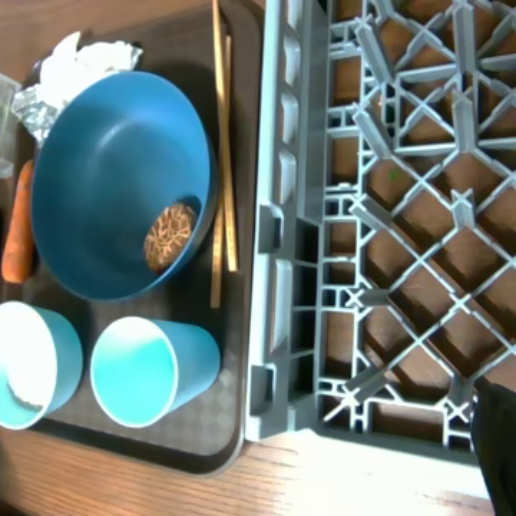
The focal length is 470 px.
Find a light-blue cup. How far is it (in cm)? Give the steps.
Position in the image: (156, 357)
Opposite edges: (96, 396), (202, 329)
Span in the image = sqrt((202 - 96)^2 + (396 - 329)^2) = 125 px
Physical span: about 9.6 cm
Depth = focal length * physical span / span in the image = 470 * 9.6 / 125 = 36.1 cm
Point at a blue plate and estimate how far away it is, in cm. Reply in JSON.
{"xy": [123, 162], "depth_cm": 45.6}
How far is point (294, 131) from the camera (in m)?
0.307
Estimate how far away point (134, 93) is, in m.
0.418
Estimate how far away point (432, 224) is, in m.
0.320
